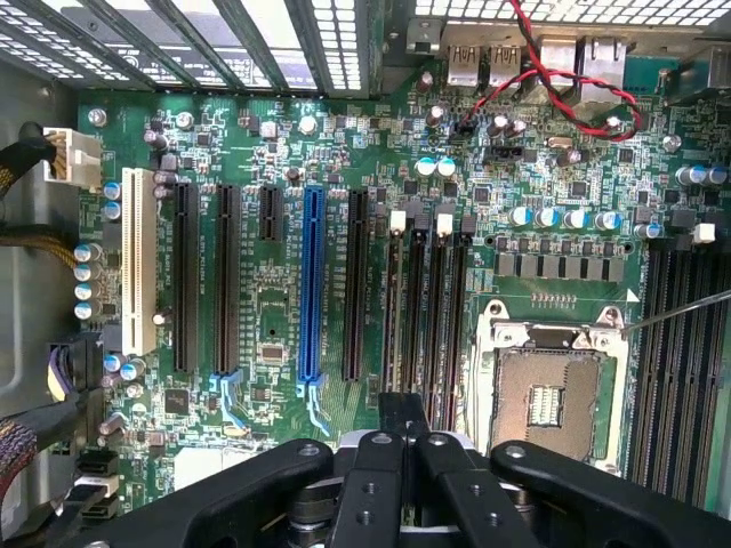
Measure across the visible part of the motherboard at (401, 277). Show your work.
Physical size ≈ 27.5 cm
Opposite edges: (81, 301), (648, 260)
Size in the image = sqrt((648 - 81)^2 + (301 - 260)^2) = 568 px
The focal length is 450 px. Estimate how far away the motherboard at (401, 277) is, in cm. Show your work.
Depth = focal length * physical size / size in the image = 450 * 27.5 / 568 = 21.8 cm
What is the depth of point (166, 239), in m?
0.217
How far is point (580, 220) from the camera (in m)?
0.206
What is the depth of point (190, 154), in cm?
21.4
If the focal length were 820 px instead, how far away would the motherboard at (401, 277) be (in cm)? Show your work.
Depth = focal length * physical size / size in the image = 820 * 27.5 / 568 = 39.7 cm
